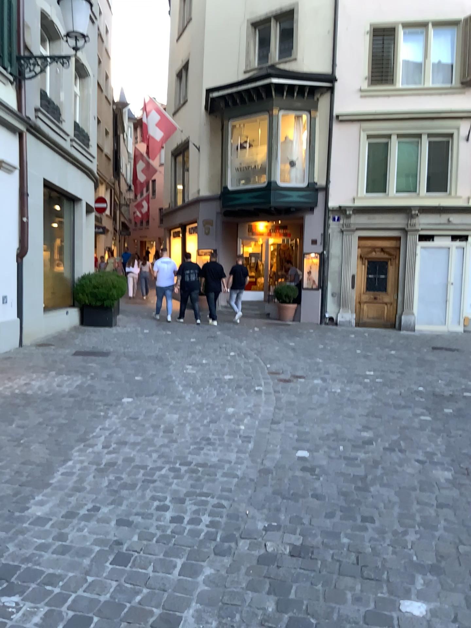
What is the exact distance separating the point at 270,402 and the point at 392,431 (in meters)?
1.27

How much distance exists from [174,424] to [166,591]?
2135 mm

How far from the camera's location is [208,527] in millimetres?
2568

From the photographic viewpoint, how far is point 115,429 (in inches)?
156

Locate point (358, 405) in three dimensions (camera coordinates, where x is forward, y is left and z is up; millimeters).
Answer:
(4895, -1153, -911)

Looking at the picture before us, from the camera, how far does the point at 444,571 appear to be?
2225 mm

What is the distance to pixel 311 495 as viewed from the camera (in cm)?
294

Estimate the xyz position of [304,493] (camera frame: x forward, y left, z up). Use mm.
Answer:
(2975, -395, -1054)

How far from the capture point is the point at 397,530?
257 cm

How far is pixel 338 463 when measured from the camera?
11.2ft

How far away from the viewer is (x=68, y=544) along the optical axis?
7.77 ft

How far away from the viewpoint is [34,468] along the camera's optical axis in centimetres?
318

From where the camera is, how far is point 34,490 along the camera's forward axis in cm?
289

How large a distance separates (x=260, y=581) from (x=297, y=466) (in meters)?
1.27

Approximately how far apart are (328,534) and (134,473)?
1.24 m

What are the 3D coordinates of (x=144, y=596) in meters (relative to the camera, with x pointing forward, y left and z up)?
(2.03, 0.35, -1.12)
